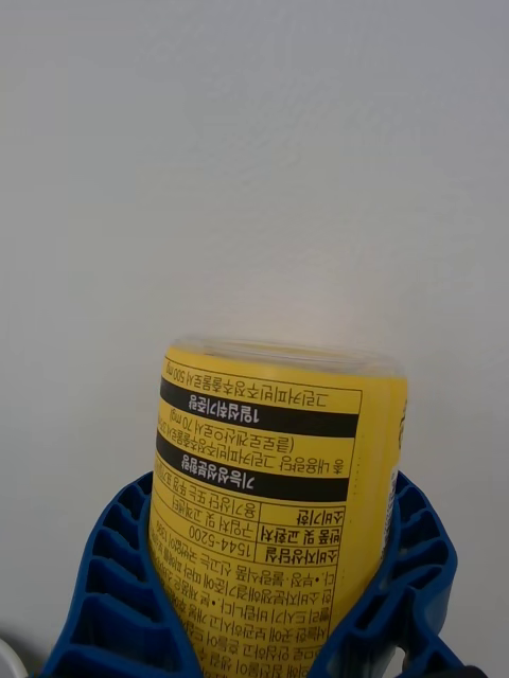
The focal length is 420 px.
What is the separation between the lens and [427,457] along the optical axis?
0.580 feet

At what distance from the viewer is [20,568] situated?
0.237 m

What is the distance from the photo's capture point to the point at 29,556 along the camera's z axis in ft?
0.767

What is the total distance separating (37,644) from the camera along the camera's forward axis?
0.248 m

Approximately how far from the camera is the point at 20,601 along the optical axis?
0.244m
